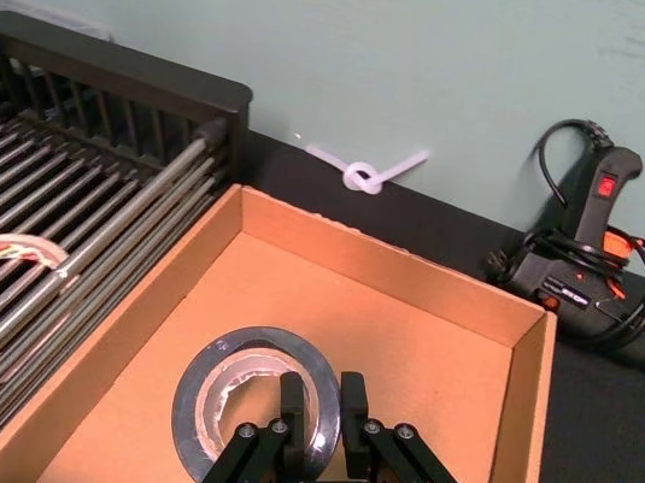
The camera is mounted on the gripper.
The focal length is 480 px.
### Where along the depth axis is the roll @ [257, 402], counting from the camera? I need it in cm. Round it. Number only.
24

